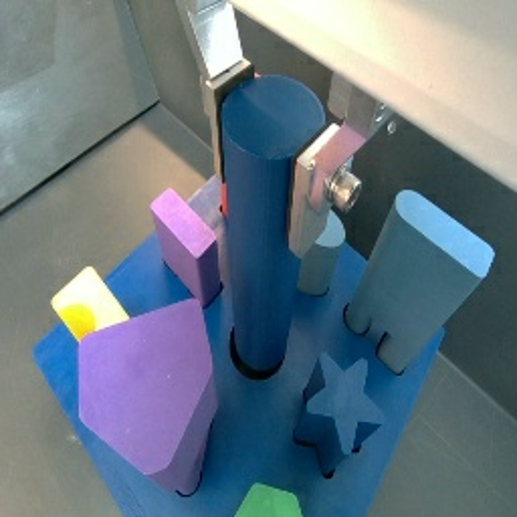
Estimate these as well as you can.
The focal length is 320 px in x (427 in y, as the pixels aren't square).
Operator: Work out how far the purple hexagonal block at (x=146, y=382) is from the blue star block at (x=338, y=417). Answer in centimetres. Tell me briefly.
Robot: 10.3 cm
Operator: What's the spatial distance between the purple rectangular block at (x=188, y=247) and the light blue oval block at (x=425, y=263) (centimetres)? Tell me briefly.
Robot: Roughly 14.6 cm in a straight line.
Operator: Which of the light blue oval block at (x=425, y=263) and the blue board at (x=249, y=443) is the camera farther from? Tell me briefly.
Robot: Looks like the blue board.
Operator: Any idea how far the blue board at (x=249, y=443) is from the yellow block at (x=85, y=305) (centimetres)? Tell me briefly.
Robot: ~12.5 cm
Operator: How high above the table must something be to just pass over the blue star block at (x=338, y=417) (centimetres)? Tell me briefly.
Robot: Its top is 10.3 cm up.
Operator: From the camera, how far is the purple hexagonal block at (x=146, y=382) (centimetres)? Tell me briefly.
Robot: I'd say 12.6 cm.
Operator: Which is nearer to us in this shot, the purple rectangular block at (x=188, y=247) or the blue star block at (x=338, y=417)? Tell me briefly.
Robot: The blue star block sits closer.
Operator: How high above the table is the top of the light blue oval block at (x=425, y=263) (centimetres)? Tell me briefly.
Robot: It reaches 15.0 cm.
